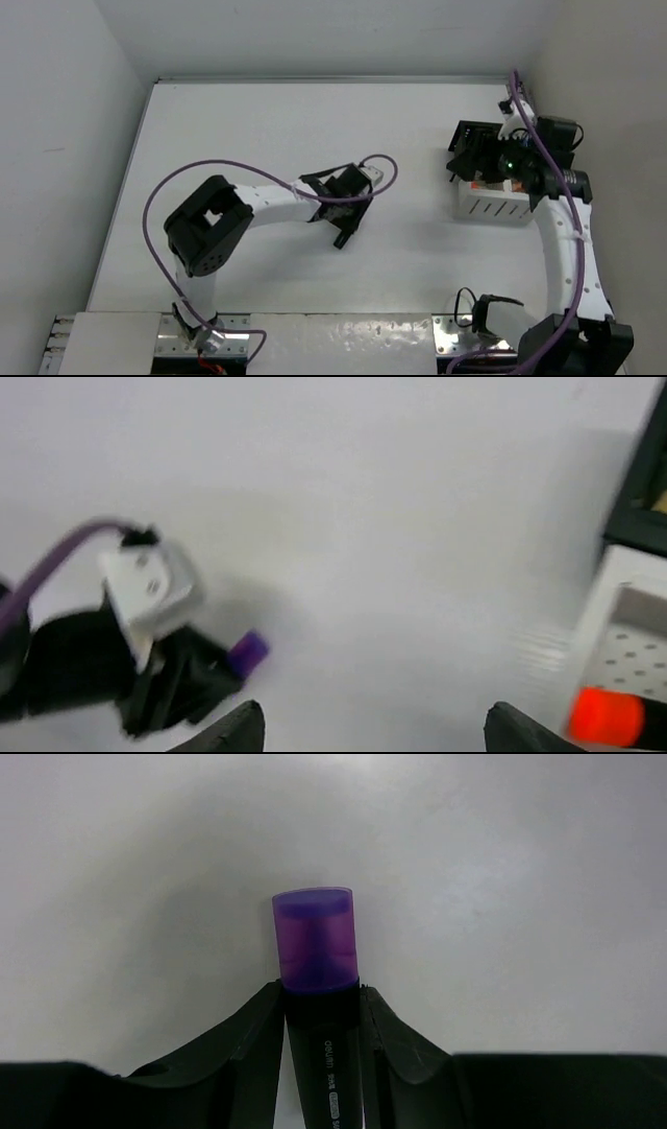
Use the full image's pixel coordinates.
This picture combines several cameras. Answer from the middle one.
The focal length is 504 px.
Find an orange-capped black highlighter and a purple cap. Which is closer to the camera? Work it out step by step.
Orange-capped black highlighter: at (637, 722), depth ≈ 24.3 cm
Purple cap: at (248, 651), depth ≈ 41.6 cm
Compare the depths: 24.3 < 41.6
Closer to the camera: orange-capped black highlighter
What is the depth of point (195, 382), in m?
0.498
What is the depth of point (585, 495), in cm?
35.0
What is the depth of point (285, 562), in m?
0.437
